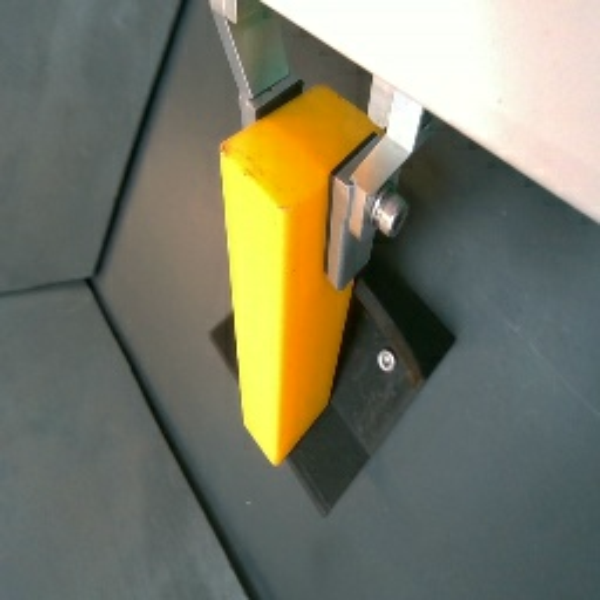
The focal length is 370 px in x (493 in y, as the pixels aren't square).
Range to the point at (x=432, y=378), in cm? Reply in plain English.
The range from the camera to the point at (x=432, y=378) is 22 centimetres.
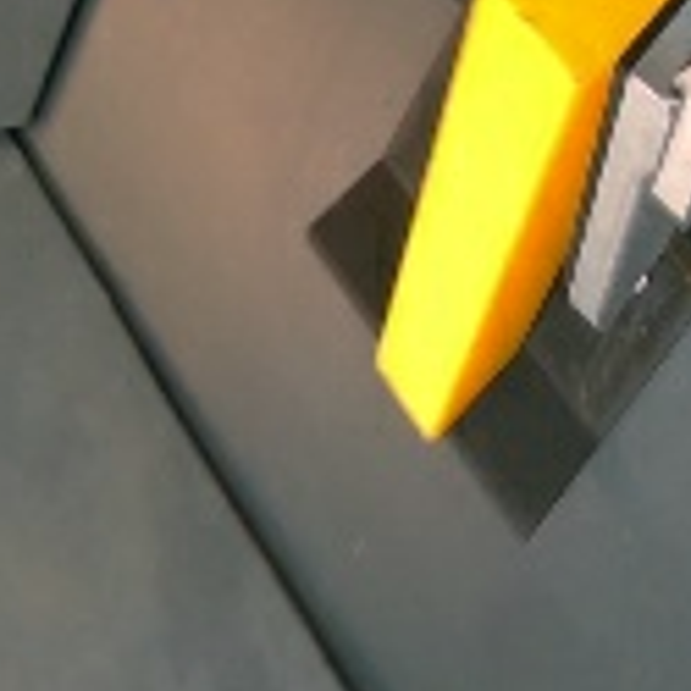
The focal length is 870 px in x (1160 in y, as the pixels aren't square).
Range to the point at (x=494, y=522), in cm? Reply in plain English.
The range from the camera to the point at (x=494, y=522) is 36 centimetres.
